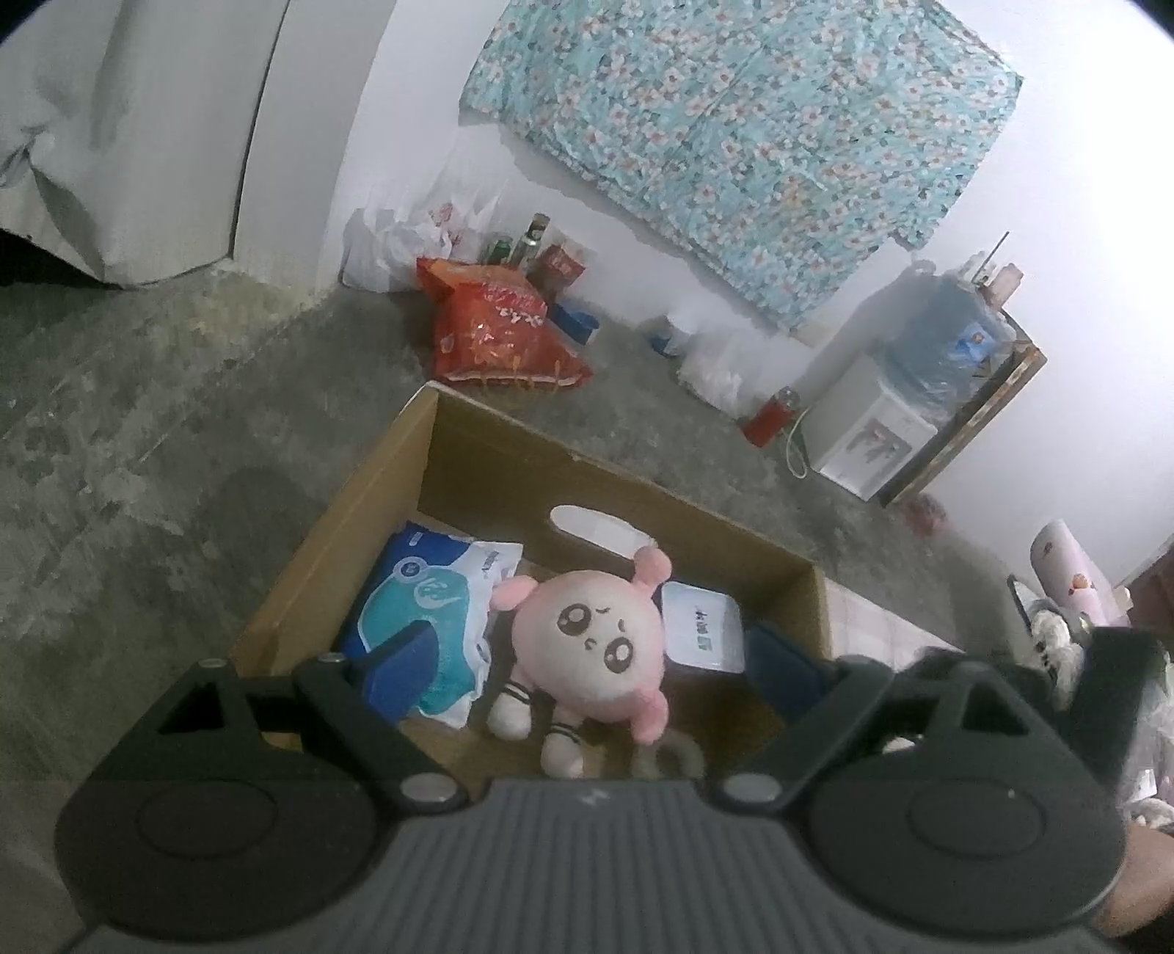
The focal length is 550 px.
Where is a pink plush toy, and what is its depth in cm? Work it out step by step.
Position in the image: (599, 650)
Edge pixels: (517, 660), (664, 663)
Size in pixels = sqrt((664 - 517)^2 + (663 - 660)^2) = 147 px
Actual size: about 8.9 cm
Distance = focal length * actual size / size in pixels = 550 * 8.9 / 147 = 33.3 cm
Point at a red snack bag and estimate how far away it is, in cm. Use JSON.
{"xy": [491, 327], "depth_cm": 112.4}
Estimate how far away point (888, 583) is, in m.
1.45
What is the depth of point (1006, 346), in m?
1.25
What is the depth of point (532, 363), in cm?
122.2
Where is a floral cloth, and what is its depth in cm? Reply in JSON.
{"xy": [741, 139], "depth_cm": 123.4}
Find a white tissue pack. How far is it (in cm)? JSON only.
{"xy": [701, 623], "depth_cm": 35.7}
